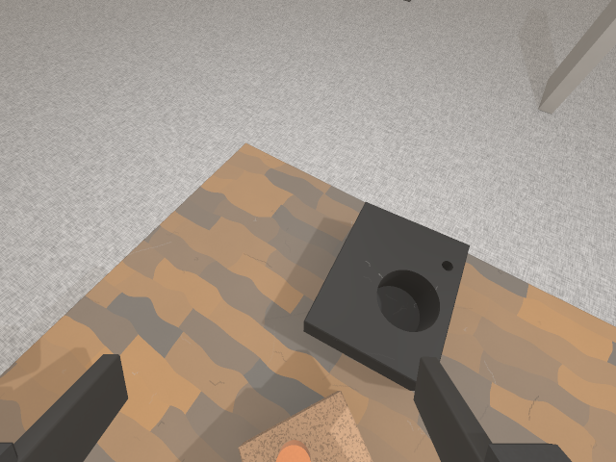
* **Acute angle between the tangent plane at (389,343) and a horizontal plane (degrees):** 0°
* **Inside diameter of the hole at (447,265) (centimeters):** 0.6 cm
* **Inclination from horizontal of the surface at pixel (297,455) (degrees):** 0°
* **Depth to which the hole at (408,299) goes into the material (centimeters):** 2.7 cm
